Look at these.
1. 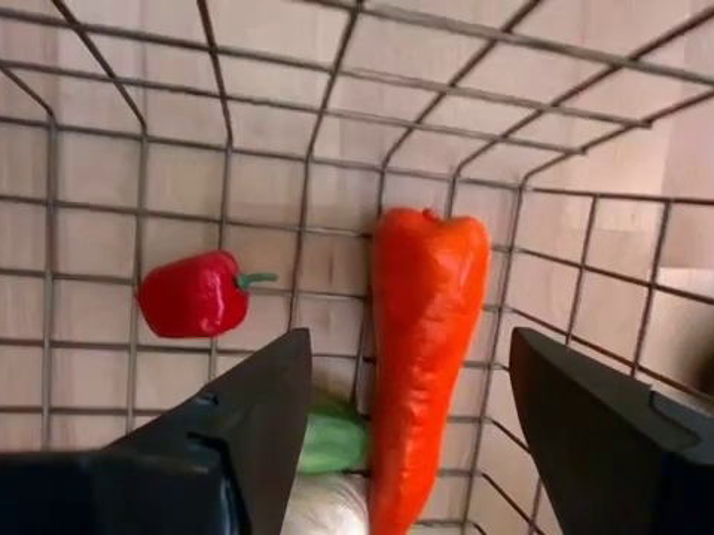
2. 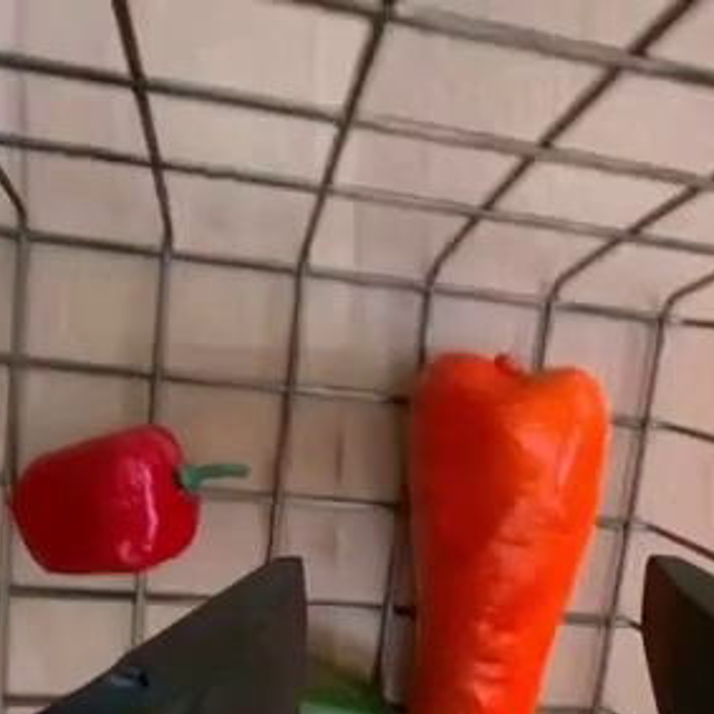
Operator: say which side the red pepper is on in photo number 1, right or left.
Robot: left
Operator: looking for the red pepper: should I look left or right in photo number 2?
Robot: left
